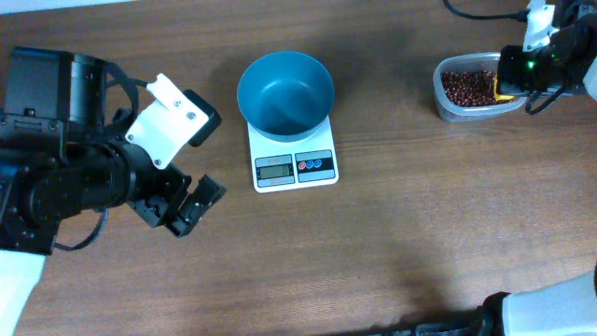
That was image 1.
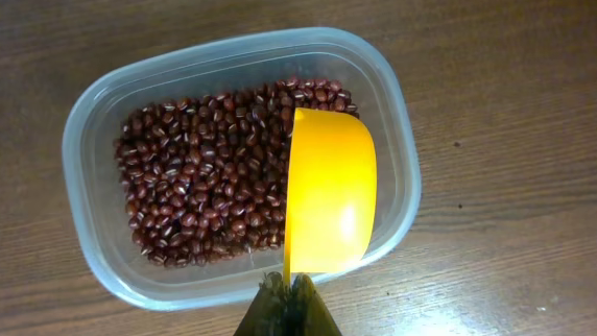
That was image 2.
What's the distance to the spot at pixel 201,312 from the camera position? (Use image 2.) 23 centimetres
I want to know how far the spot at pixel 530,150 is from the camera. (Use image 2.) 24 centimetres
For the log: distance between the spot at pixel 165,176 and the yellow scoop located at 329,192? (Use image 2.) 12 centimetres
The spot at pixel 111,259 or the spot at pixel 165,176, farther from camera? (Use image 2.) the spot at pixel 165,176
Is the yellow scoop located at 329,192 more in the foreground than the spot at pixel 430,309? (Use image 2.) yes
